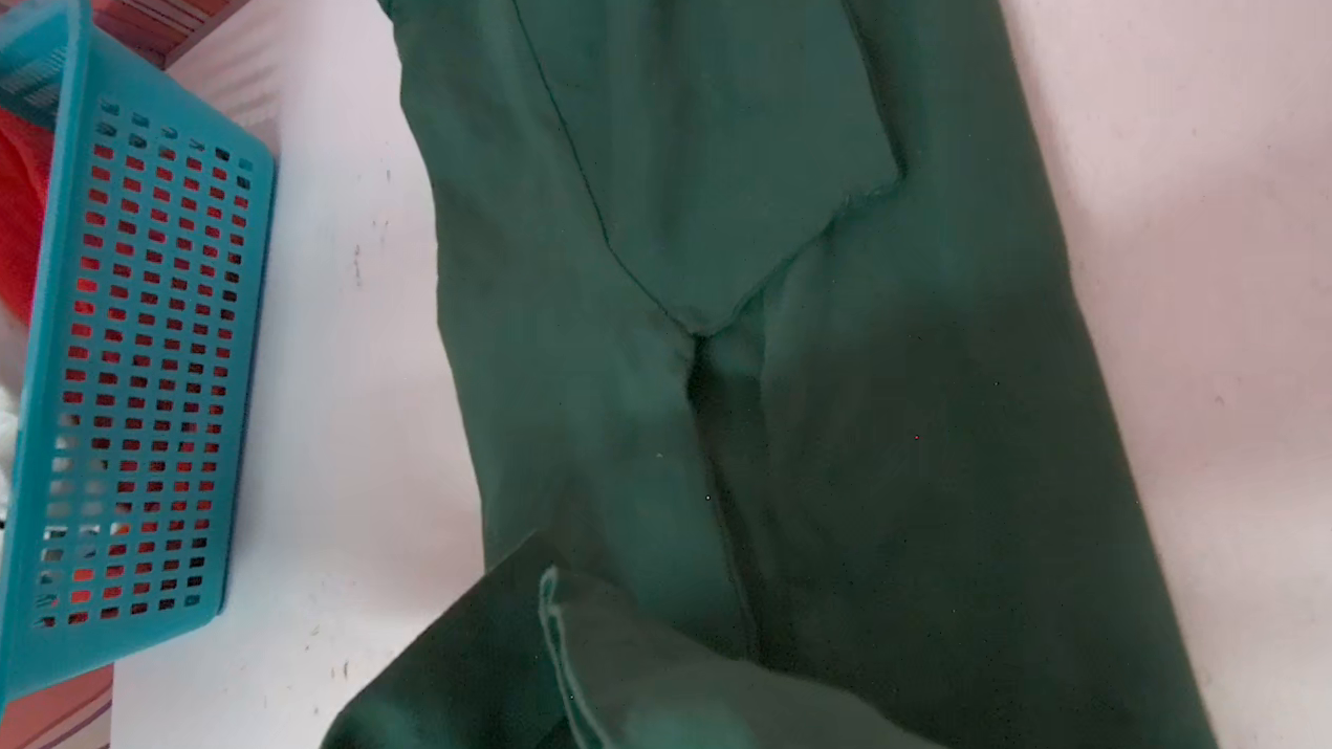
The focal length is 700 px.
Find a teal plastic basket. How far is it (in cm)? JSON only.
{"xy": [146, 314], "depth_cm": 38.0}
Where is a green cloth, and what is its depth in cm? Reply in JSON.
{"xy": [788, 419], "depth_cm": 23.5}
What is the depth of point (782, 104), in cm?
23.7
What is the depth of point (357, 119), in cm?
39.7
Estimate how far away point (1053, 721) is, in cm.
18.4
